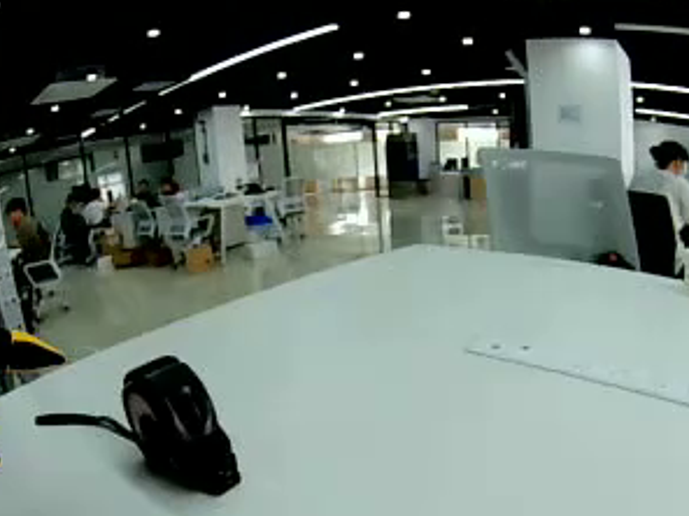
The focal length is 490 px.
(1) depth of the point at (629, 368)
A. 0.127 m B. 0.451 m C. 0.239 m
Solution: B
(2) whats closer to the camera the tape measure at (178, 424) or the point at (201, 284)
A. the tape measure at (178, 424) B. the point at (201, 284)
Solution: A
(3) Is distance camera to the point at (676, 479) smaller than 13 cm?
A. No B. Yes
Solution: A
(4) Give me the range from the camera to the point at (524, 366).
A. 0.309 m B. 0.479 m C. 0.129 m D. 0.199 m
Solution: B
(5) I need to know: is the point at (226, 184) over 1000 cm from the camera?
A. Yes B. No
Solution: B
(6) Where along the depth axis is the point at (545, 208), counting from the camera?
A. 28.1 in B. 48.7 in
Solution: B
